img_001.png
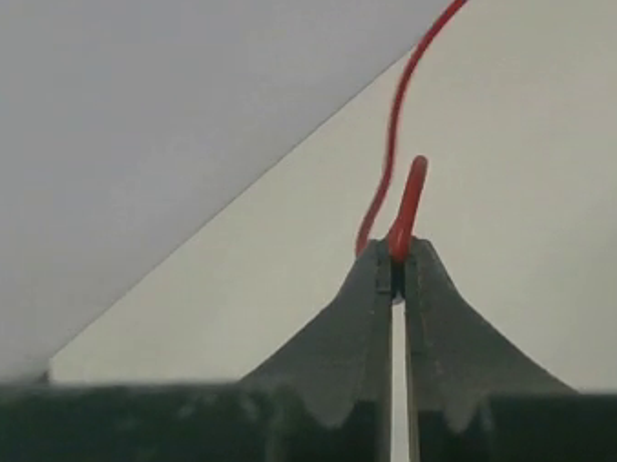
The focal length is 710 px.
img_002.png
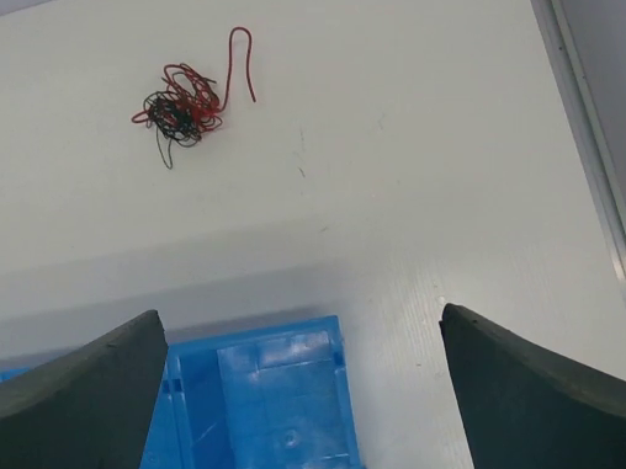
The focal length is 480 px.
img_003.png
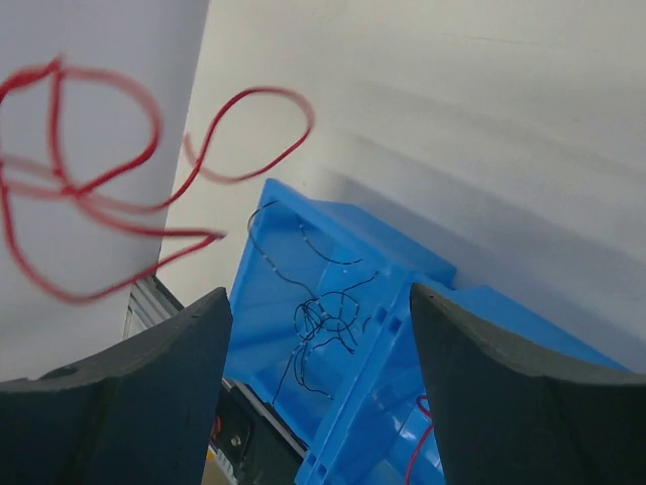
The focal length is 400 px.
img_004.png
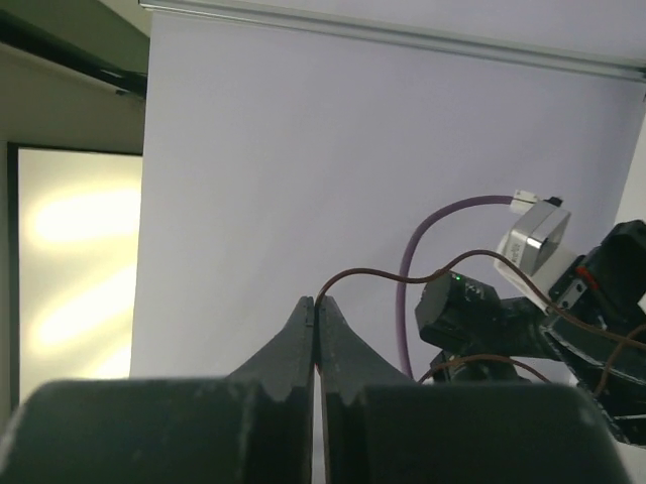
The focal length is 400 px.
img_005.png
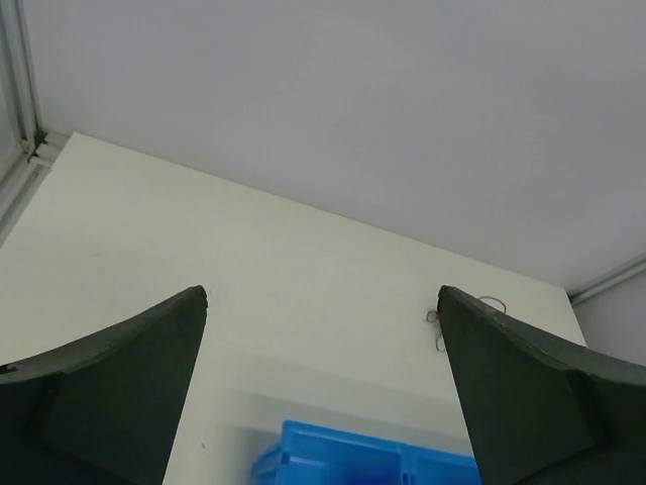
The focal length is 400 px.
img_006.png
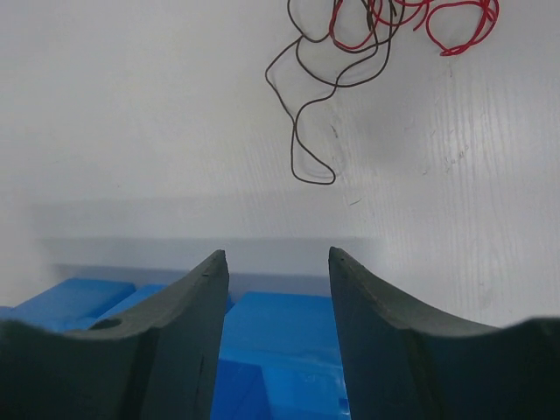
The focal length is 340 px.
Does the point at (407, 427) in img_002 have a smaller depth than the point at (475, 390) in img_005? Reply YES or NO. NO
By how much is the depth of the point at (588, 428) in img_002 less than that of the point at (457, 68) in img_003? 25.7 centimeters
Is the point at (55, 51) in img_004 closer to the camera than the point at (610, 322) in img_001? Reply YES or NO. NO
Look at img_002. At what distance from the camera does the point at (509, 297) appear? 50.2 centimeters
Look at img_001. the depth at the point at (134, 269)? 82.7 centimeters
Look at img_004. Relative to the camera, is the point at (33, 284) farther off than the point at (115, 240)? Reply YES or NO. NO
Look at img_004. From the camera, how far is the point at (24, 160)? 183.3 centimeters
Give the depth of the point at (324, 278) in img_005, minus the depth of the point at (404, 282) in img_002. 16.3 centimeters
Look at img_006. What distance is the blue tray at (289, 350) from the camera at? 28.1 centimeters
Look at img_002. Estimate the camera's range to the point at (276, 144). 53.9 centimeters
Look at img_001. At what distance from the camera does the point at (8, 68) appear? 49.7 centimeters
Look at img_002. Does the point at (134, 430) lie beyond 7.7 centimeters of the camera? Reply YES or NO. YES
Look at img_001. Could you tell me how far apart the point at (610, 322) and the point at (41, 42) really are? 41.8 centimeters
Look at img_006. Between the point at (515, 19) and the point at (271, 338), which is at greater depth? the point at (271, 338)
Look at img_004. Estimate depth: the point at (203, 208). 81.6 centimeters
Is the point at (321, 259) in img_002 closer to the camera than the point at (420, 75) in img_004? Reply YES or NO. YES
